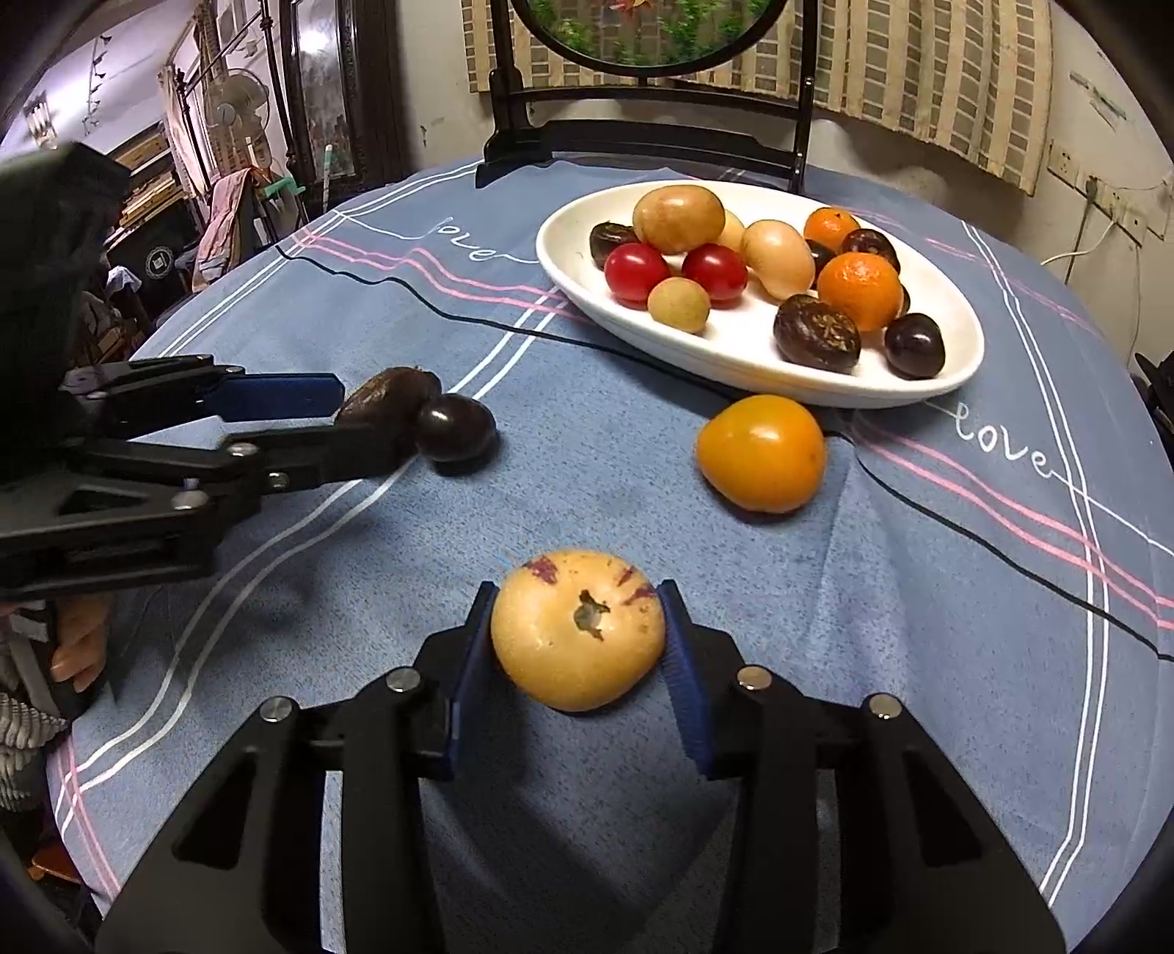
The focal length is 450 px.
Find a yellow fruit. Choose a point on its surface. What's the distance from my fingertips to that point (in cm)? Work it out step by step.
Where the fingertips would meet: at (585, 603), depth ≈ 12.9 cm
Yellow fruit: at (579, 630), depth ≈ 9.4 cm
Forward = object depth - fingertip depth = 9.4 - 12.9 = -3.5 cm
Right of the fingertips ≈ -0.2 cm
Down from the fingertips ≈ -0.4 cm
Total distance = √(forward² + right² + down²) = √((-3.5)² + (-0.2)² + (-0.4)²) = 3.5 cm
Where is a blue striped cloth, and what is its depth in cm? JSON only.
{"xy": [916, 557], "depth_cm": 12.2}
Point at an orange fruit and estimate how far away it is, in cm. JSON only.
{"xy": [761, 452], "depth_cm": 12.6}
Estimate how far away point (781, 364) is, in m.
0.132
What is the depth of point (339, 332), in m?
0.226
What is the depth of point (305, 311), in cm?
25.3
